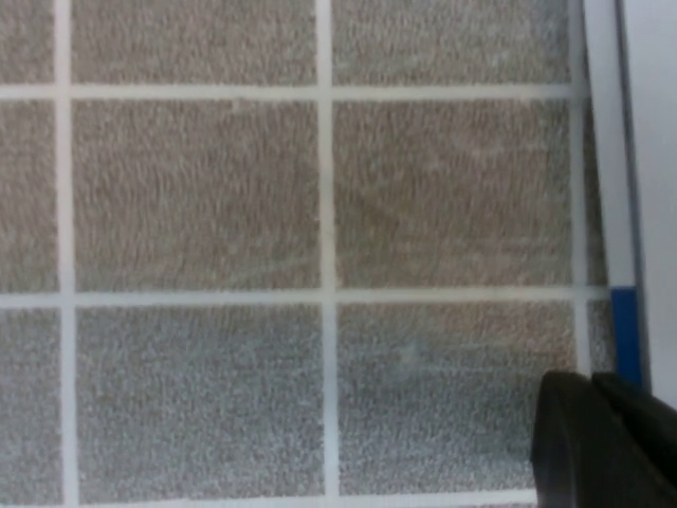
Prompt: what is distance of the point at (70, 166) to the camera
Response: 12.9 centimetres.

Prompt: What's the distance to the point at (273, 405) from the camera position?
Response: 12.8 centimetres.

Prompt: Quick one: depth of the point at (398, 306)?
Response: 13.0 centimetres.

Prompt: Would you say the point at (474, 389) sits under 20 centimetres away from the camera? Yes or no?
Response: Yes.

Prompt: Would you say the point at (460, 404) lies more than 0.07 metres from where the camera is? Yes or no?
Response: Yes.

